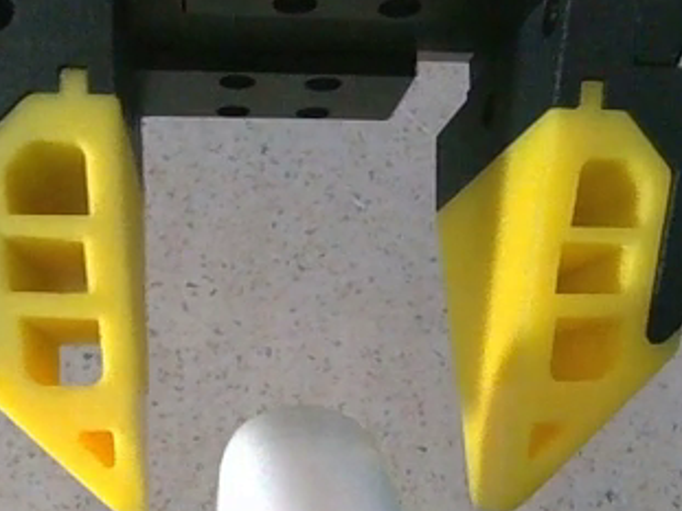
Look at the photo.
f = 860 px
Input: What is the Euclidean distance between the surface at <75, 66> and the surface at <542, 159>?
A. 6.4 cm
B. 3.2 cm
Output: A
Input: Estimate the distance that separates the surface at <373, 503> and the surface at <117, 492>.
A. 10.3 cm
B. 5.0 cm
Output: B
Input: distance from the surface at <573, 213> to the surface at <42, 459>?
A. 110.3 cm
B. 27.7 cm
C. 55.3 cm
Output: B
